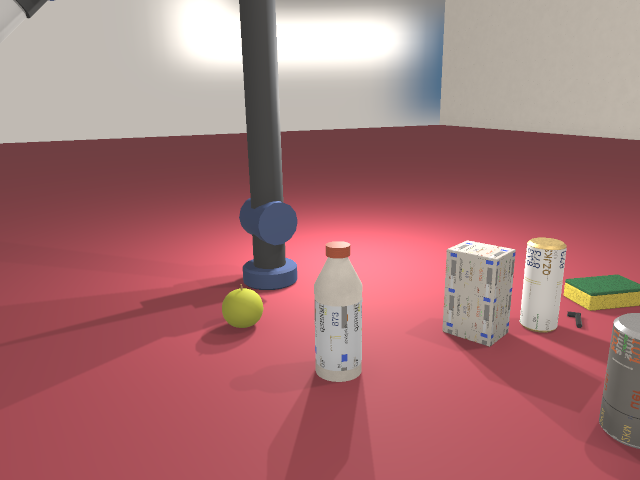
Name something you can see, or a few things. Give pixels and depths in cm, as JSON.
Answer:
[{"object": "can", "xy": [542, 284], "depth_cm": 74.8}, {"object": "box", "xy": [478, 291], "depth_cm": 72.3}]

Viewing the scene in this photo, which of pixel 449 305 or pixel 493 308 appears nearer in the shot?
pixel 493 308

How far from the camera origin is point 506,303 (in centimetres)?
74.6

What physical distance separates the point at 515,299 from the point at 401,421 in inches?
16.63

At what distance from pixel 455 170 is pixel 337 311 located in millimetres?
1911

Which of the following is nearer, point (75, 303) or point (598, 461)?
point (598, 461)

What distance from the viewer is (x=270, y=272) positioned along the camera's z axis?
945mm

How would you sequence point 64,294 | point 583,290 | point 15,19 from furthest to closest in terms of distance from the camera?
point 64,294 → point 583,290 → point 15,19

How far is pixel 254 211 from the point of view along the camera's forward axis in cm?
93.5

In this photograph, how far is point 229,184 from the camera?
210.3cm

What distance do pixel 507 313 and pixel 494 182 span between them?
55.36 inches

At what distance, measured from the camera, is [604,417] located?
0.539 metres

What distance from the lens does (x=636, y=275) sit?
100.2 centimetres

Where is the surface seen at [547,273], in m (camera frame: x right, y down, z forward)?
(0.325, 0.048, 0.742)

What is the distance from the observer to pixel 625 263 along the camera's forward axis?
3.518ft

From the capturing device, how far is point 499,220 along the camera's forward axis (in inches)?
56.96

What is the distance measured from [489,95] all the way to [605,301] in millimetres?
4617

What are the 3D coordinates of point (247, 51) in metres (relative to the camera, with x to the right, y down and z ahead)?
(-0.121, -0.314, 0.864)
